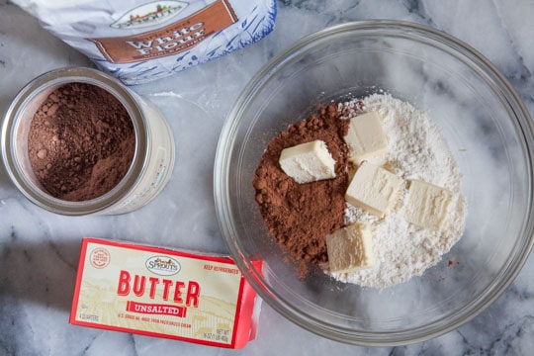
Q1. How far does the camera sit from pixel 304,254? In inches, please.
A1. 23.1 in, roughly.

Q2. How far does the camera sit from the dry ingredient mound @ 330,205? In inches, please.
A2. 22.8 in, roughly.

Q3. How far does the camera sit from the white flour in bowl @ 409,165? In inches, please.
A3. 22.8 in, roughly.

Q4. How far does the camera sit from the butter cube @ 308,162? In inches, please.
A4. 22.3 in, roughly.

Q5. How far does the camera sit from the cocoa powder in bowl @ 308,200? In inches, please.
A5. 22.9 in, roughly.

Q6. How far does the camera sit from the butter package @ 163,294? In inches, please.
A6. 23.1 in, roughly.

